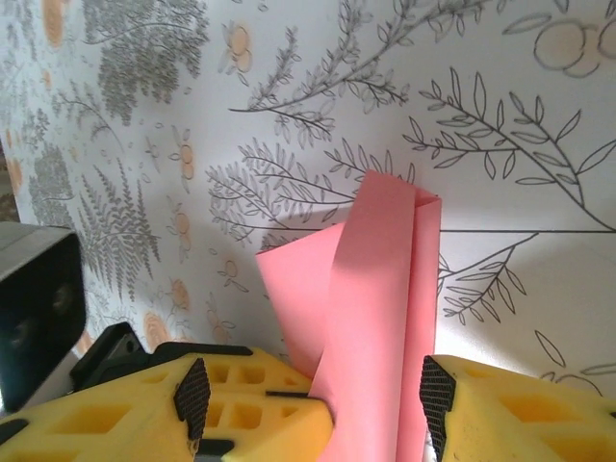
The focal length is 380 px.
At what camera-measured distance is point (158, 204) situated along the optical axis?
0.685 ft

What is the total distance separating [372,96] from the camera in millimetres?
107

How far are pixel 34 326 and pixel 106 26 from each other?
0.18m

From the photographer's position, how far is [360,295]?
10.1 cm

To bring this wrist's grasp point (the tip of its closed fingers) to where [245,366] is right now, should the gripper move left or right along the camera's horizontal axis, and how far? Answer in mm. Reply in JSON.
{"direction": "left", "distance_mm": 27}

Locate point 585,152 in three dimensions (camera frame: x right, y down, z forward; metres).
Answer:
(0.057, -0.016, 0.077)

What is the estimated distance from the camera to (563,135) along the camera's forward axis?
0.258ft

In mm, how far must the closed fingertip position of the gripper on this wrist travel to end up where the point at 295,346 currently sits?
57

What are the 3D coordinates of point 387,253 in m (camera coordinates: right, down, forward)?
(0.020, 0.006, 0.098)

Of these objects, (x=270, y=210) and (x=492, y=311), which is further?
(x=270, y=210)

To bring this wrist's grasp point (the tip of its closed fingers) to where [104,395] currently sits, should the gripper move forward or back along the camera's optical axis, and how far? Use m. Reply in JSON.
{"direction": "back", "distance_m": 0.021}

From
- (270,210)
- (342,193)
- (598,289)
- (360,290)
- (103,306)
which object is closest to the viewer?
(598,289)

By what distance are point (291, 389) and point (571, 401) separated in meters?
0.09

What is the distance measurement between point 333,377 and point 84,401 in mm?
76

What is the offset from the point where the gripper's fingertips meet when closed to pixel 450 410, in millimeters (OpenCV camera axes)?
(28, 1, -16)

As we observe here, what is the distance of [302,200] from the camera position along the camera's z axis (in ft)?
0.44

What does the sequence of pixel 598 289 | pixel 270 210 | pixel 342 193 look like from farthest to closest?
pixel 270 210 > pixel 342 193 > pixel 598 289

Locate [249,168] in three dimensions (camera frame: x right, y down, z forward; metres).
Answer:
(-0.024, -0.025, 0.150)

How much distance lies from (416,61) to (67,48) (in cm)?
26.3

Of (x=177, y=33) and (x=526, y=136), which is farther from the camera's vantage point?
(x=177, y=33)

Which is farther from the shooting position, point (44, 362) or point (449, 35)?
point (44, 362)

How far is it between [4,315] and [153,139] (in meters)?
0.12

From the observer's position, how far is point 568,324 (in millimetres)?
85

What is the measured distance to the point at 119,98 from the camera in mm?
215

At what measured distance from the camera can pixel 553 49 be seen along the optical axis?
0.08m

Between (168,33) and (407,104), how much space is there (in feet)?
0.41

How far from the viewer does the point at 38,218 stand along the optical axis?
1.326 ft
